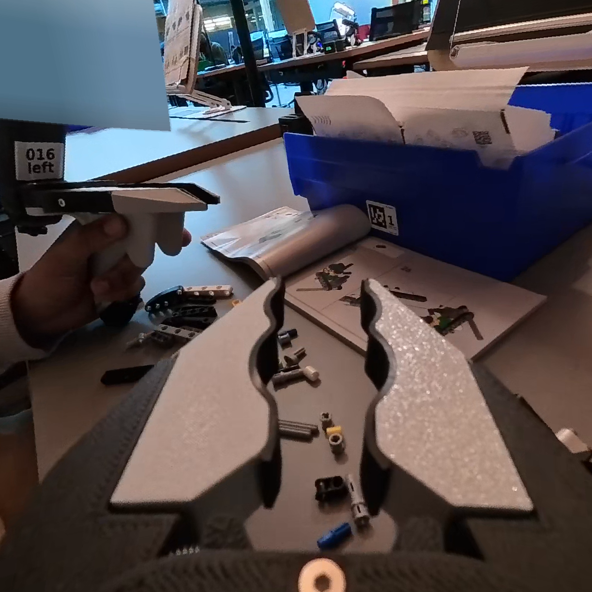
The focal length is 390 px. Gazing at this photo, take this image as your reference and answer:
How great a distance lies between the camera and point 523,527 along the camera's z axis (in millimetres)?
56

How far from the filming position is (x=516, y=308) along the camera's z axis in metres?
0.26

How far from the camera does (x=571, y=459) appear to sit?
6.5 centimetres

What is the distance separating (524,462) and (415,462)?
0.064 ft

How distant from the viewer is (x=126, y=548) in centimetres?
5.7

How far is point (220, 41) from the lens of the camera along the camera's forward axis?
16.000 ft

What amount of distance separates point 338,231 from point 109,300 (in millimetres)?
215

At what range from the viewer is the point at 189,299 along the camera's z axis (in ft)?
1.25

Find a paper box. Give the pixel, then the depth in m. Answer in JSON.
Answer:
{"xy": [424, 117], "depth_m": 0.277}

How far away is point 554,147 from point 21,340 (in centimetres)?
41.3

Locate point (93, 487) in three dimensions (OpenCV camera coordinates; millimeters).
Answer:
(-33, 32, 67)

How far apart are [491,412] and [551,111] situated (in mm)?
435

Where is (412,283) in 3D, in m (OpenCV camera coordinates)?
(0.098, -0.009, 0.317)

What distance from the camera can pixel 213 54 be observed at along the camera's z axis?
4.52 m

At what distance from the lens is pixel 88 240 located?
312 millimetres
